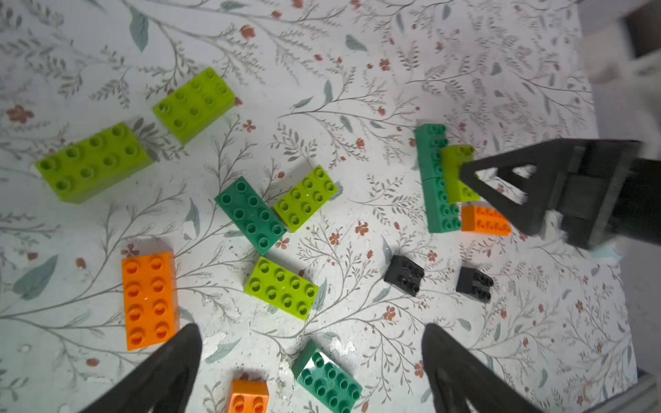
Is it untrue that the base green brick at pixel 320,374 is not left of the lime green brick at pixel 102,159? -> no
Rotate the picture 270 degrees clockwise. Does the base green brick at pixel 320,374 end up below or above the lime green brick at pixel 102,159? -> above
